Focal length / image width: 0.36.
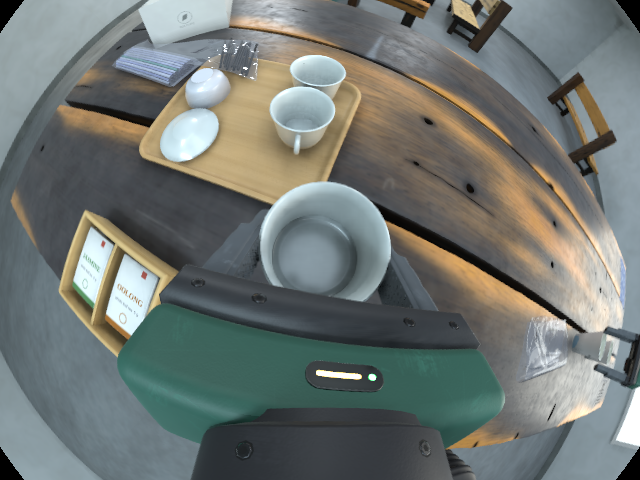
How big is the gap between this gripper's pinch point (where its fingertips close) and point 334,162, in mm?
169

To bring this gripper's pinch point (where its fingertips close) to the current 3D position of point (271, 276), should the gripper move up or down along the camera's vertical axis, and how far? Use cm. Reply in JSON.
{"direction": "down", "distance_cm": 2.5}

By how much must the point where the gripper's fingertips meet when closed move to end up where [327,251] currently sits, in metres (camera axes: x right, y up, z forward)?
(0.005, -0.014, 0.025)

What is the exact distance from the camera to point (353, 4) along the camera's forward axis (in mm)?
1570

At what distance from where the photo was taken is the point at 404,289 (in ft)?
0.369

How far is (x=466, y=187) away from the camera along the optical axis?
37.1cm

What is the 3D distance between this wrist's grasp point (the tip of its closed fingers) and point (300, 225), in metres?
0.034

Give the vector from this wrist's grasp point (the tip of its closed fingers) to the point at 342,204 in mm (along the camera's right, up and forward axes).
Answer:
(15, 22, -18)

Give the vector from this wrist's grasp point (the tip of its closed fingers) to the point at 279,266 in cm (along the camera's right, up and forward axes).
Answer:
(-3.8, -2.8, 1.7)

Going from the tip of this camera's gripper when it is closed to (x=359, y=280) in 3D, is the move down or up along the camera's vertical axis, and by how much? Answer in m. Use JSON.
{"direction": "down", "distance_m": 0.036}

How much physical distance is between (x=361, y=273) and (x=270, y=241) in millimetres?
77

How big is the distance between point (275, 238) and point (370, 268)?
8.8 centimetres

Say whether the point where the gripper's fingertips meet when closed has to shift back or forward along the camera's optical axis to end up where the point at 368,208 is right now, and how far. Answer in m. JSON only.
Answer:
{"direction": "back", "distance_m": 0.037}

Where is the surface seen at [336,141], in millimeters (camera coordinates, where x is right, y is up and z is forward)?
(25, 147, 321)

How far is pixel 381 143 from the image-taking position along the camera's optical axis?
13.67 inches

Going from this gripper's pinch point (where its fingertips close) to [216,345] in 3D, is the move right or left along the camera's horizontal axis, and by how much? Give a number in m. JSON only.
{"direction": "left", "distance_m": 0.026}

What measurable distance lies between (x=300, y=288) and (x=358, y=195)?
0.331 ft

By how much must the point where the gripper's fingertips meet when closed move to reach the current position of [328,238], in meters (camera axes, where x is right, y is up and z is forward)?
(0.006, -0.002, 0.027)

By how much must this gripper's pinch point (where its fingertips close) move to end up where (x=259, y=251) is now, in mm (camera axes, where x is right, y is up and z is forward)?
(-37, -11, -54)

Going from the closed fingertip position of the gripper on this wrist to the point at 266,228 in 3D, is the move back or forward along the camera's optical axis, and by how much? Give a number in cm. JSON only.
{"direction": "back", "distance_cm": 5.0}
